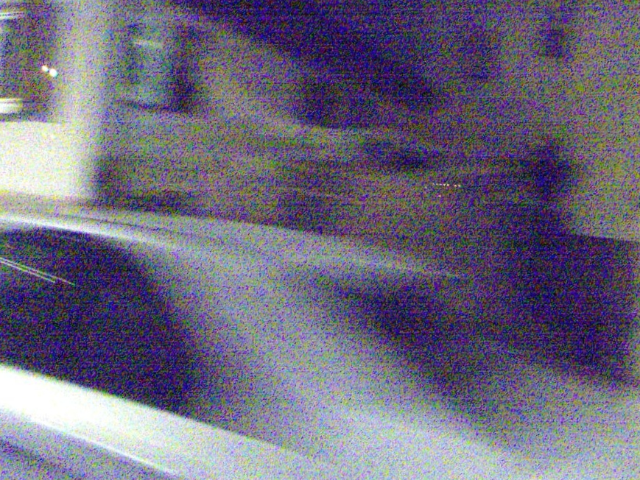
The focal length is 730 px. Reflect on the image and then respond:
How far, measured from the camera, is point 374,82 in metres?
12.7

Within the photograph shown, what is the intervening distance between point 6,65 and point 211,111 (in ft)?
8.30

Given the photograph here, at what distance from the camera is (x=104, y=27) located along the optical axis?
313 inches

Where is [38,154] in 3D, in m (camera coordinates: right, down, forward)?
(-3.23, -0.95, 8.31)

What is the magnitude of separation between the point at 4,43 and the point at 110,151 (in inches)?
87.0

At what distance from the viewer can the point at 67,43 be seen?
8096 millimetres

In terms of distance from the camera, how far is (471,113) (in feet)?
51.1

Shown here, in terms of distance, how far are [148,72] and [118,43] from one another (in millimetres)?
586

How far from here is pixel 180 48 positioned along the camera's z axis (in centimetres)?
761

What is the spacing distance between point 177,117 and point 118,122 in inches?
42.2

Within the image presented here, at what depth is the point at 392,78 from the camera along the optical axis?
42.3ft

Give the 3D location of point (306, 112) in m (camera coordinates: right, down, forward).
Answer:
(-0.22, -1.95, 11.52)

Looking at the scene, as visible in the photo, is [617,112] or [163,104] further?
[617,112]

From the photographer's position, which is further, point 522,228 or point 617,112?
point 617,112

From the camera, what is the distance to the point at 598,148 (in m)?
17.0

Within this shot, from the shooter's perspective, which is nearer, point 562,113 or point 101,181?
point 101,181

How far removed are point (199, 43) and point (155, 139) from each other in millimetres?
1338

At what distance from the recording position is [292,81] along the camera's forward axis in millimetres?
11103

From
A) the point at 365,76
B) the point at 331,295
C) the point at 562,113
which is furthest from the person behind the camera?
the point at 562,113

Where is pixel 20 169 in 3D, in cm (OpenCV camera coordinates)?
(-349, -79, 847)

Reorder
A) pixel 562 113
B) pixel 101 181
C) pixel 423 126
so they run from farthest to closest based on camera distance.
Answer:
pixel 562 113 > pixel 423 126 > pixel 101 181

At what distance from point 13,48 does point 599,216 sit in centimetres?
1345

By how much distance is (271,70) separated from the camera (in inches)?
417
